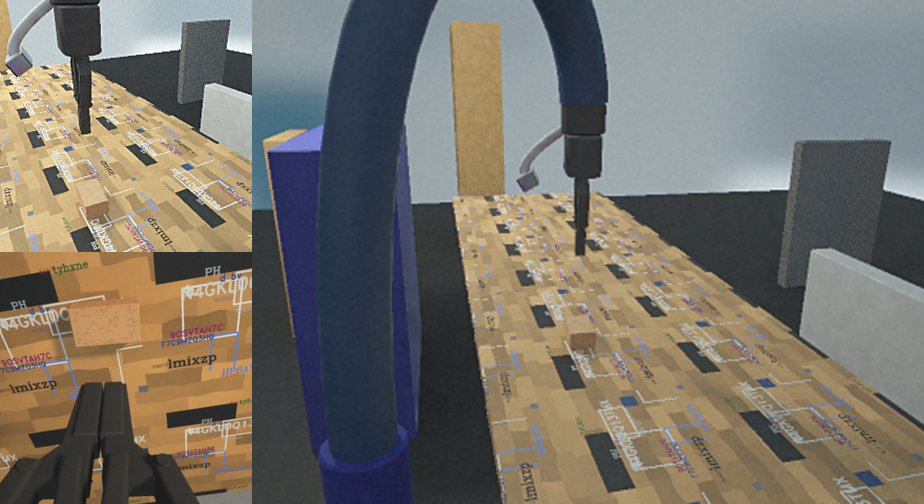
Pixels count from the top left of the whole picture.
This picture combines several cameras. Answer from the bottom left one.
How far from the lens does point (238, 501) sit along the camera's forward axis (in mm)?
1138

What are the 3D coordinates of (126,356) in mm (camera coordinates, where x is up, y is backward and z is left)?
(25, -267, -1)

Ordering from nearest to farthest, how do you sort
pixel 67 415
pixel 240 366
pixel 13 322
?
1. pixel 13 322
2. pixel 240 366
3. pixel 67 415

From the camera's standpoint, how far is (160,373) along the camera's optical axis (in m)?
0.281

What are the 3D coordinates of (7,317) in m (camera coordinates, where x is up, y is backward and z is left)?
(0.064, -0.237, 0.124)

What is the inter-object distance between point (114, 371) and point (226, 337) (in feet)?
0.444

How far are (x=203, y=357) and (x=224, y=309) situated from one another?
5.7 centimetres

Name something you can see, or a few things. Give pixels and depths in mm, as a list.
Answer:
- box (105, 322): 217 mm

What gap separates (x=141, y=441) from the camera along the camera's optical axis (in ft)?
1.115

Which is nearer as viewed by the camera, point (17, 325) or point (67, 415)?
point (17, 325)

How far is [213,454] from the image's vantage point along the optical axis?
0.363 meters

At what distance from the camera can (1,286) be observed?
0.222m

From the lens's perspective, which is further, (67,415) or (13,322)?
(67,415)

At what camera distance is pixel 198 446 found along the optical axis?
1.153 ft

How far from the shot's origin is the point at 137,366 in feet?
0.900

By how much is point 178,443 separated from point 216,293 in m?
0.218

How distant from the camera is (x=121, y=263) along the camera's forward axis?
0.216 meters

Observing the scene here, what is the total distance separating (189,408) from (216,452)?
107mm
